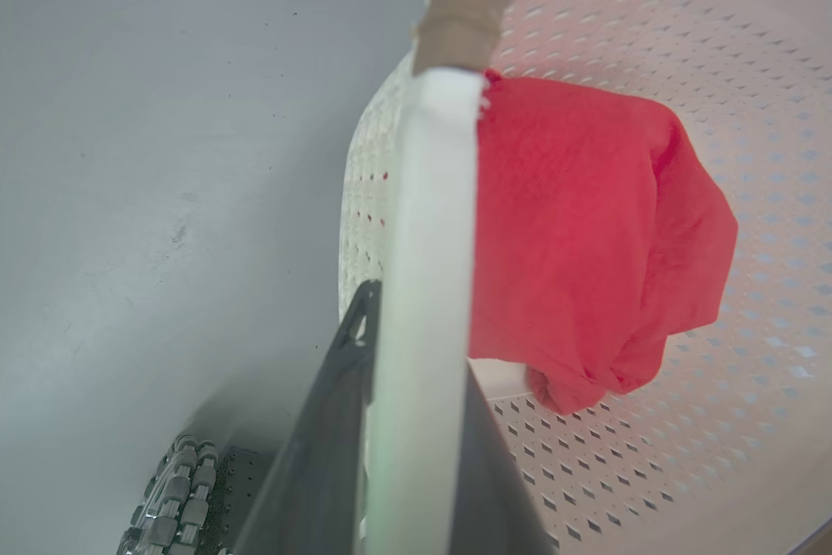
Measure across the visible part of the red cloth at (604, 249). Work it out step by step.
Actual size ≈ 18.1 cm
Edges: (599, 399), (610, 93)
Apparent size = √((610 − 599)² + (399 − 93)²) = 306 px
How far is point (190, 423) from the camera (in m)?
0.245
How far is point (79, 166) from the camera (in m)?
0.201
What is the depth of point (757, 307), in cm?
25.8
